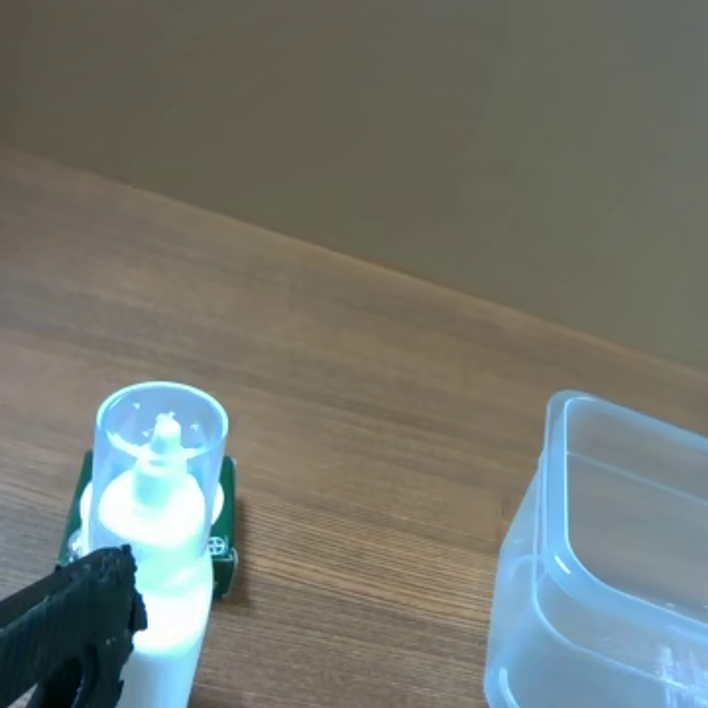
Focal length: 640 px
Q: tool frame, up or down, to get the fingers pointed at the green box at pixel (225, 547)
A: down
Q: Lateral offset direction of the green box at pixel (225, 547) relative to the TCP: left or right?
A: left
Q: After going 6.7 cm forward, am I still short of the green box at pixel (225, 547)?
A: yes
